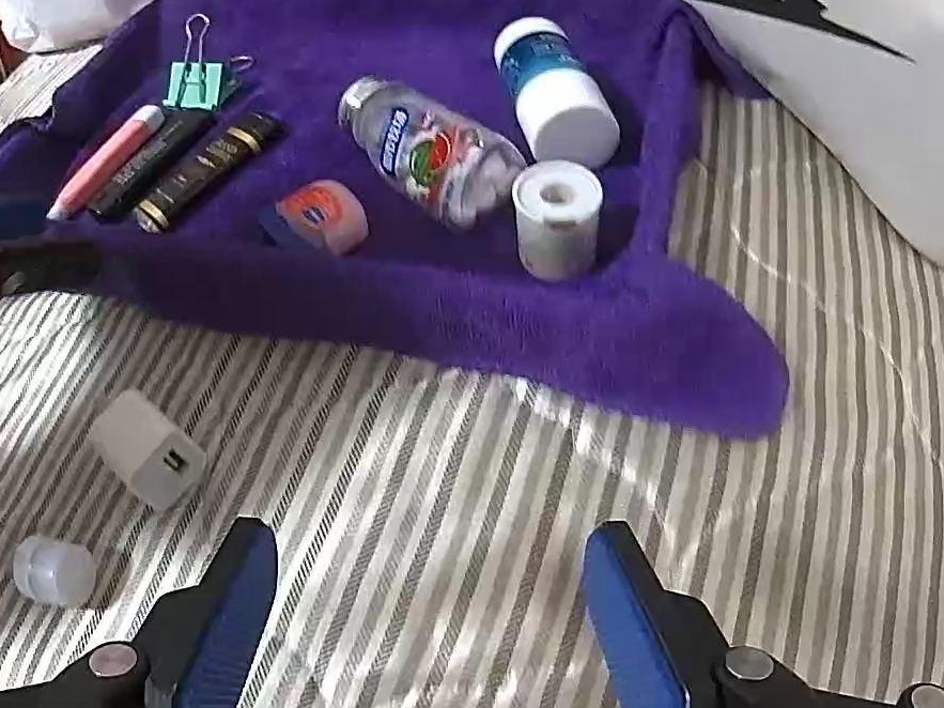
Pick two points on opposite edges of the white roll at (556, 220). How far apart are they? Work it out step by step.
Real span ≈ 2.6 cm
Edges: (516, 220), (598, 220)
Span in the image = 598 − 516 = 82 px
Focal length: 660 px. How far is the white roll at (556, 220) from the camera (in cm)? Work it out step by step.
Depth = focal length × real span / span in the image = 660 × 2.6 / 82 = 20.9 cm
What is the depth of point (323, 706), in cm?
16.5
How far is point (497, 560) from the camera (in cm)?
18.2
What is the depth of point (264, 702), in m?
0.17
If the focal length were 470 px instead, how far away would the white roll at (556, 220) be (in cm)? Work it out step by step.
Depth = focal length × real span / span in the image = 470 × 2.6 / 82 = 14.9 cm
